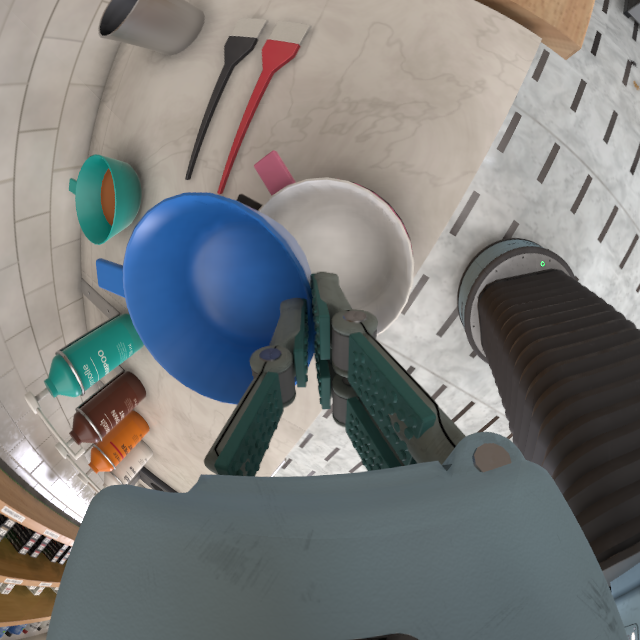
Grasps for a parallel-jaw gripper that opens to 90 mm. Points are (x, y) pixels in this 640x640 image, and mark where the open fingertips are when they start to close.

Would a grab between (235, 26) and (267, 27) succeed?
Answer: No

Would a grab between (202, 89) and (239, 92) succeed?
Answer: Yes

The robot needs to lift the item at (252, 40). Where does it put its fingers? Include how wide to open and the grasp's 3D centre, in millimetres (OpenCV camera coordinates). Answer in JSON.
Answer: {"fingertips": [[207, 95], [228, 96]], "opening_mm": 33, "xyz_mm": [-116, -254, 229]}

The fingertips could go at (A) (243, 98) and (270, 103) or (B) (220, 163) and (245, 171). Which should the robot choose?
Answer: A

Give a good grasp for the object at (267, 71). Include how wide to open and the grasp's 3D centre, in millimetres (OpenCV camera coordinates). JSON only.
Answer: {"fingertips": [[243, 101], [267, 106]], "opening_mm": 32, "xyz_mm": [-68, -228, 226]}

